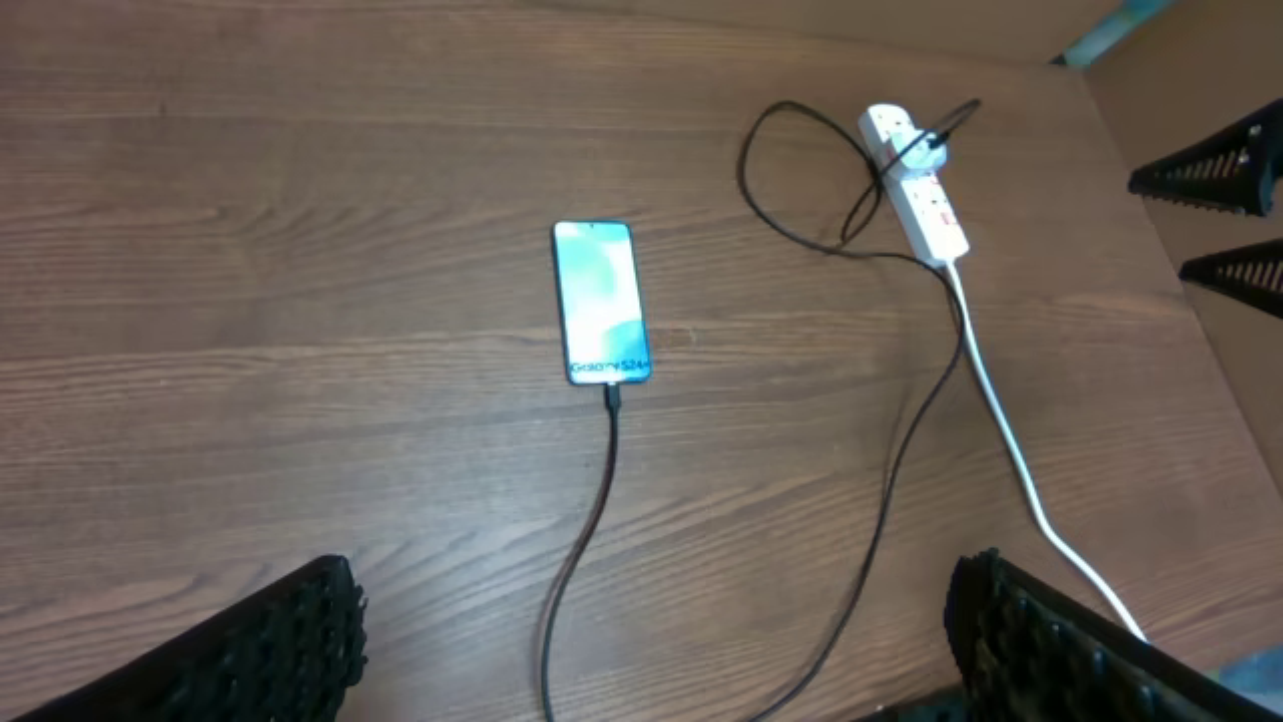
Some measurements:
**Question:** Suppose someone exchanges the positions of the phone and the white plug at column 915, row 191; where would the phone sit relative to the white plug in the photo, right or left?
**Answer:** Right.

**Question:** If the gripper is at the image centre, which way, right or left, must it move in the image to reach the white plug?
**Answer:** Right.

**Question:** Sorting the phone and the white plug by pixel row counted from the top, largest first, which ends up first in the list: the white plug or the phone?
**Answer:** The phone.

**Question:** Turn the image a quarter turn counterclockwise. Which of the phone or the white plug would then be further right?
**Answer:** The phone.

